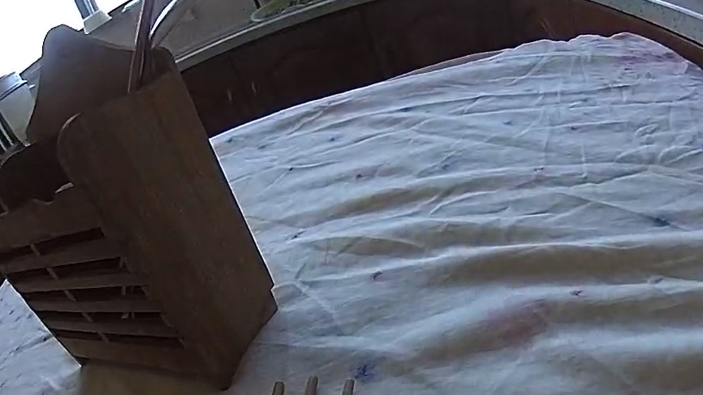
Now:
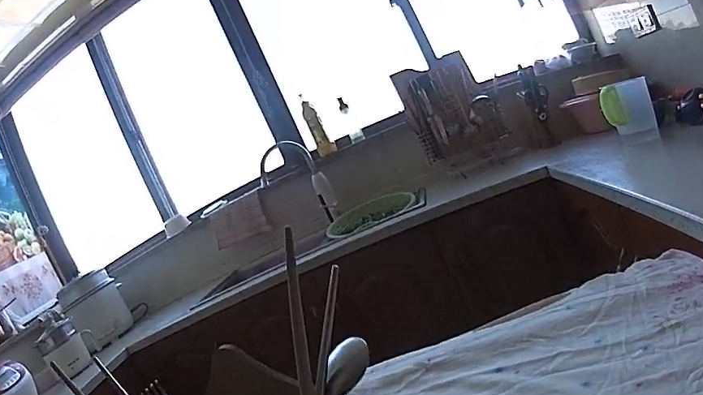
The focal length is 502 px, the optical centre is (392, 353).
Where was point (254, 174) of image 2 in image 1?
out of view
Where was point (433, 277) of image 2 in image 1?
[360, 63]
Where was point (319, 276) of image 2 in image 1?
[235, 54]
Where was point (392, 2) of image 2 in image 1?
out of view
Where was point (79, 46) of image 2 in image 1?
out of view
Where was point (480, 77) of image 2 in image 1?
out of view
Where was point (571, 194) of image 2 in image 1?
out of view
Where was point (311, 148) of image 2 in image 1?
out of view
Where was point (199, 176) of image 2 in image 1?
out of view
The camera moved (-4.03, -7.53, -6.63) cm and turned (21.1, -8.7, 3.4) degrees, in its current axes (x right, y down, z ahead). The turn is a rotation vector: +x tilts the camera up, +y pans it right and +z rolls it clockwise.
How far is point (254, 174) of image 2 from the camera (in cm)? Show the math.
Match in image 1: out of view, so can't triangulate
Depth ≈ 199.6 cm
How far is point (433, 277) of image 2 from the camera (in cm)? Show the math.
Match in image 1: (360, 63)
Lens distortion: too large to triangulate
Depth ≈ 137.6 cm
